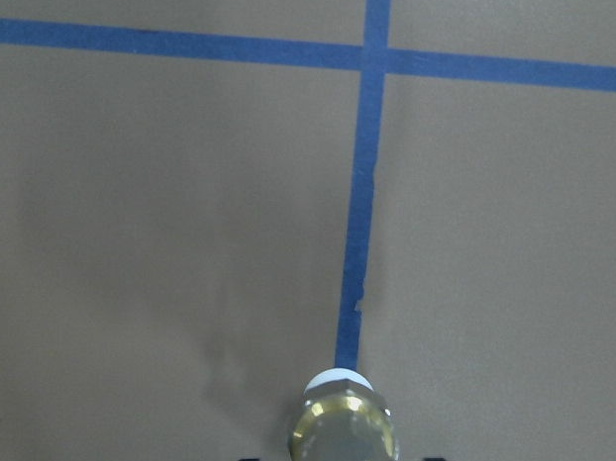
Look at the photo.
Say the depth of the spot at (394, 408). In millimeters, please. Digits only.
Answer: 207
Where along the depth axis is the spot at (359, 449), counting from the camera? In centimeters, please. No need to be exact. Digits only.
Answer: 16
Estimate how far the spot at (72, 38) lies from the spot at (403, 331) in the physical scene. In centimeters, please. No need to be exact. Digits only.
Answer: 19
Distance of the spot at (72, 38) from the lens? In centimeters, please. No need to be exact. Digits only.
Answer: 19
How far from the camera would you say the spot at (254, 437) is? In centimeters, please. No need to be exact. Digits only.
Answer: 21
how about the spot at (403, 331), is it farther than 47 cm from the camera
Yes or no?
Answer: no
